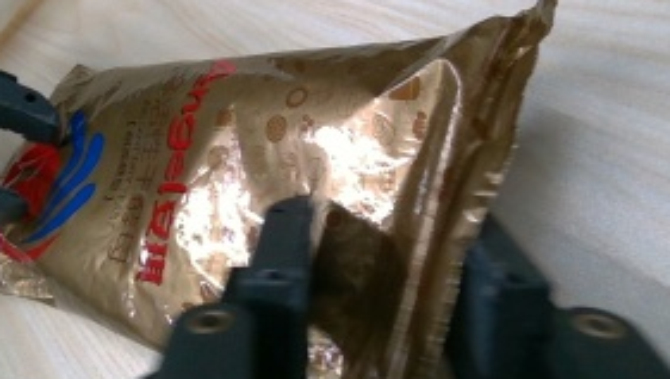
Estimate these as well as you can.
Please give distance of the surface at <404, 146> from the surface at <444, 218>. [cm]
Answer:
Estimated: 2.2 cm.
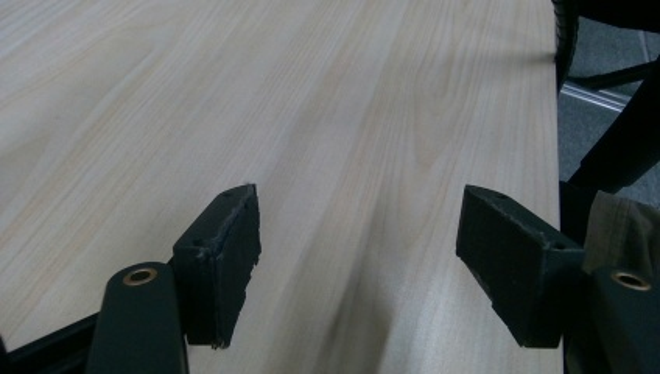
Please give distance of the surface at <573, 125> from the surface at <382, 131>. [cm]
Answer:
Estimated: 115.6 cm.
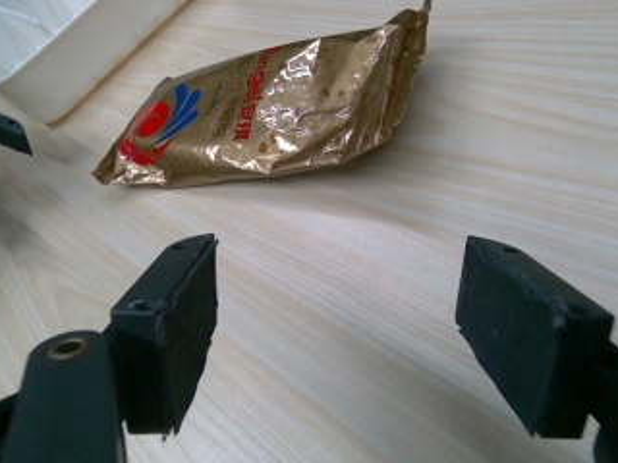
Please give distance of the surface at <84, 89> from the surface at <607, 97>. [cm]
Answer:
Estimated: 35.5 cm.
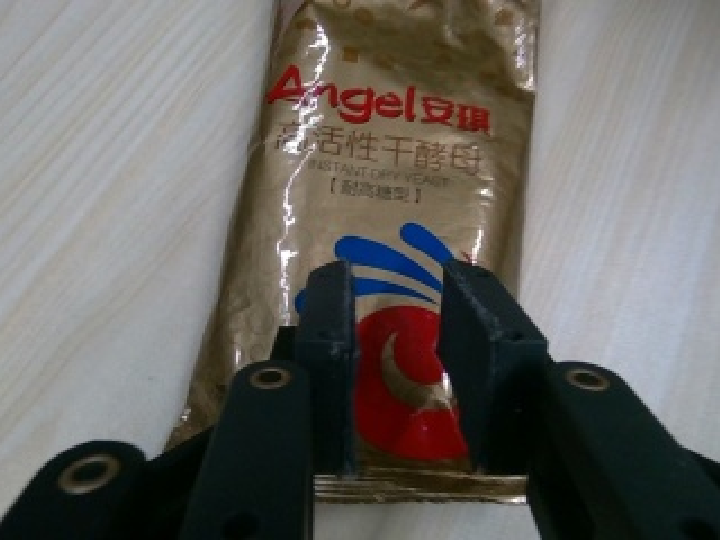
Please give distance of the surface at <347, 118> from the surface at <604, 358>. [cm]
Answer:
Estimated: 10.3 cm.
